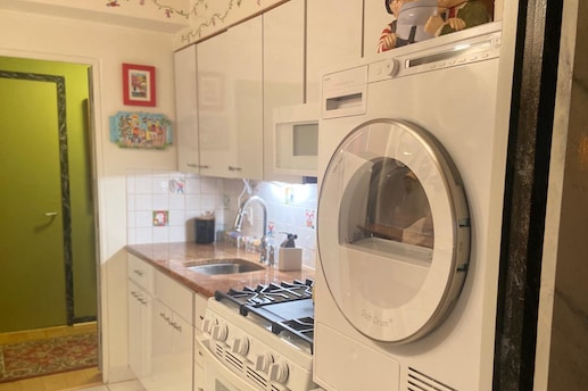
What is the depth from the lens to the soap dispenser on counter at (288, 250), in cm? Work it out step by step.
Opposite edges: (290, 233), (290, 271)
Real span parallel to the image plane ~ 19.4 cm
Span in pixels = 271 - 233 = 38 px
Focal length ~ 520 px
Depth = focal length * real span / span in pixels = 520 * 19.4 / 38 = 265.5 cm
